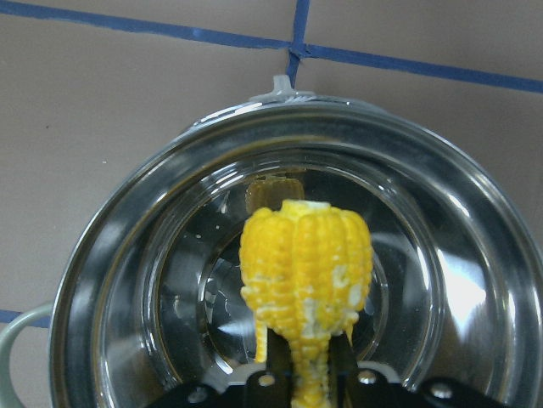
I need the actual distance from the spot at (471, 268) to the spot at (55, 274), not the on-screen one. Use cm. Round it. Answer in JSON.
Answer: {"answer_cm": 30}
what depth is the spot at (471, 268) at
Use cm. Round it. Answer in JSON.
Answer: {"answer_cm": 21}
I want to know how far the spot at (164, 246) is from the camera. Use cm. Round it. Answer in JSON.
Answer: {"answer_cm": 24}
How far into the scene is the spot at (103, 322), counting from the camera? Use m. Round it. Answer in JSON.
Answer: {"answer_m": 0.19}
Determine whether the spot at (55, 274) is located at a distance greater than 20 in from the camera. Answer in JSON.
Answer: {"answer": false}
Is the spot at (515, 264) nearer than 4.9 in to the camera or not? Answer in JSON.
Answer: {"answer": false}
